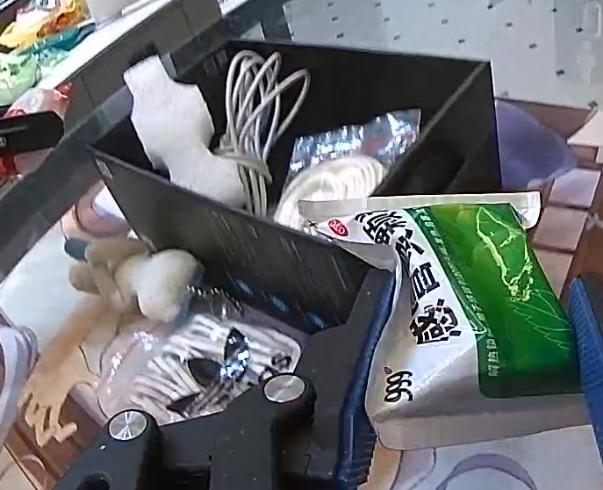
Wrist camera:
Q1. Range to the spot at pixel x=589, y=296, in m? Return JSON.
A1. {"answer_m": 0.094}

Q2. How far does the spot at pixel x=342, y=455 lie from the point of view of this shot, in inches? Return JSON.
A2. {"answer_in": 3.0}

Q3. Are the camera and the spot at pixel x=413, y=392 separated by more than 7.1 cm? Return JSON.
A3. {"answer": true}

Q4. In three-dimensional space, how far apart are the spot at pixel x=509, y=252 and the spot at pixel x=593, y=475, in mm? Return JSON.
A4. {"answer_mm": 102}

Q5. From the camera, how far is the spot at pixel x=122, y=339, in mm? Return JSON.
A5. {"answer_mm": 277}

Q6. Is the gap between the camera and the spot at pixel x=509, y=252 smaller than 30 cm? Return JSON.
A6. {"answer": true}

